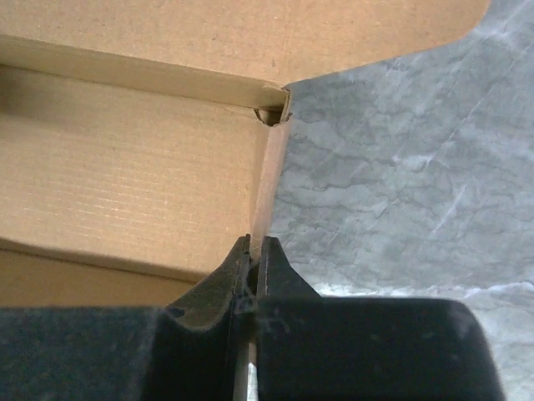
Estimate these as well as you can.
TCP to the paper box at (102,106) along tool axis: 4.8 cm
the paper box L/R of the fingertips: left
